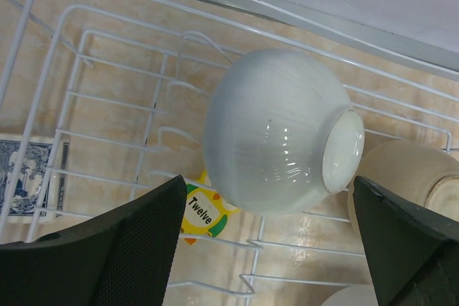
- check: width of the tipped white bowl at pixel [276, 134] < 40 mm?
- No
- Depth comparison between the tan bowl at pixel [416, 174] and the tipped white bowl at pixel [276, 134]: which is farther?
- The tan bowl sits farther back.
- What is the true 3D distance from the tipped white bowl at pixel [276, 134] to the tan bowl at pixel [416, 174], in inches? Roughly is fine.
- They're about 5 in apart.
